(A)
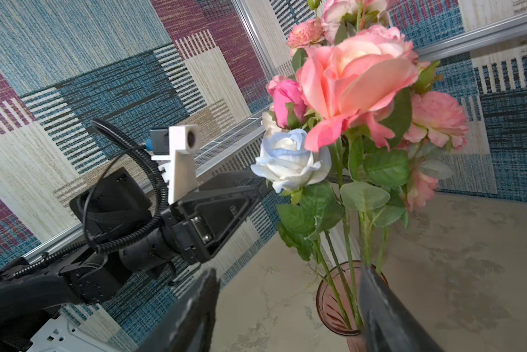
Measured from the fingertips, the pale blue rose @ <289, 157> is 0.147 m away.
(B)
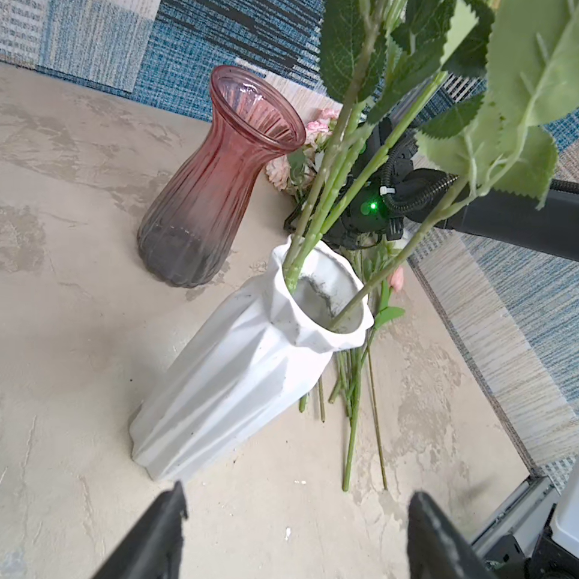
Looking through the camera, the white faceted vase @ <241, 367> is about 0.236 m away.
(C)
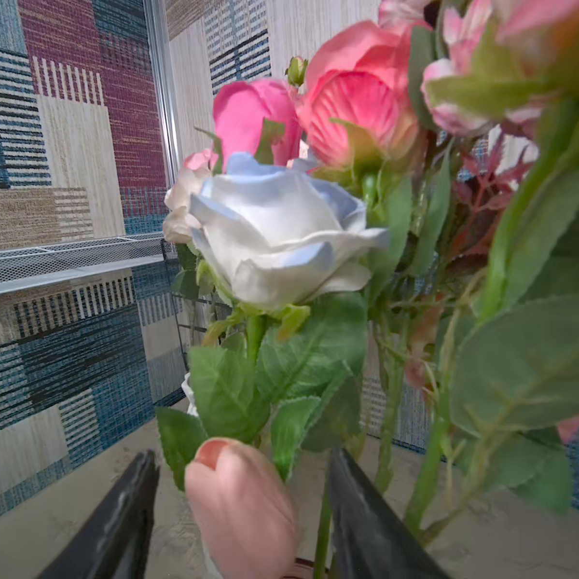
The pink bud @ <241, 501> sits 0.018 m from the gripper's fingertips.
